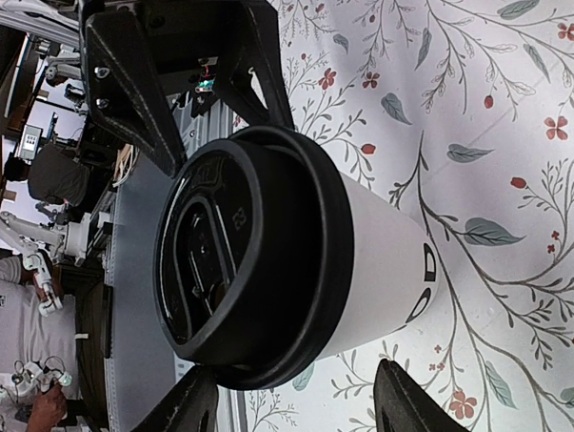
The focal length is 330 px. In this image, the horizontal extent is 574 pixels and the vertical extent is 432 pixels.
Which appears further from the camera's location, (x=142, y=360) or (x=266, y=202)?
(x=142, y=360)

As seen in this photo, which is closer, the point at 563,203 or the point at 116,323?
the point at 563,203

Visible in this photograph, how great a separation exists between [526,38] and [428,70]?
6.8 centimetres

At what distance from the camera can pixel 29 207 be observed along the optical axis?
2501 mm

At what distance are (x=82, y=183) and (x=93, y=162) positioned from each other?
2.034 ft

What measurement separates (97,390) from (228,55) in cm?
96.7

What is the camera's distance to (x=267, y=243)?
0.235ft

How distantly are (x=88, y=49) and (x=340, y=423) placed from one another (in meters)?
0.250

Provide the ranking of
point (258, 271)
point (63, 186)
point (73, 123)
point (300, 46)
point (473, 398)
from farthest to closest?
point (73, 123) → point (63, 186) → point (300, 46) → point (473, 398) → point (258, 271)

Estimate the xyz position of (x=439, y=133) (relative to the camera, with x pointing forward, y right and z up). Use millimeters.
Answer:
(170, 88, 48)

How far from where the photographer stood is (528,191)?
0.418ft

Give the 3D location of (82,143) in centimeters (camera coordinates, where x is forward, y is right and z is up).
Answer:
(282.2, -210.1, 73.7)

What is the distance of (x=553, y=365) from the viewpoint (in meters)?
0.102

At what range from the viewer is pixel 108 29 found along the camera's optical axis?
0.105m

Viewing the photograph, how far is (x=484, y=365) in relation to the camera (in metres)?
0.127

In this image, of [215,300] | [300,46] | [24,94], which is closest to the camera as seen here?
[215,300]

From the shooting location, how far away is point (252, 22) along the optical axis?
14.8 cm

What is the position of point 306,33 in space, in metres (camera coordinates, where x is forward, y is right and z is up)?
(0.283, 0.019, 0.178)

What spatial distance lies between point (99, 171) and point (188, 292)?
3311 millimetres

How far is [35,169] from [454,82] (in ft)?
9.410

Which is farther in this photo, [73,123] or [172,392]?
[73,123]

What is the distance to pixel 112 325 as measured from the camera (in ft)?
1.941

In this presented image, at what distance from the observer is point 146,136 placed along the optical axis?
0.448 ft
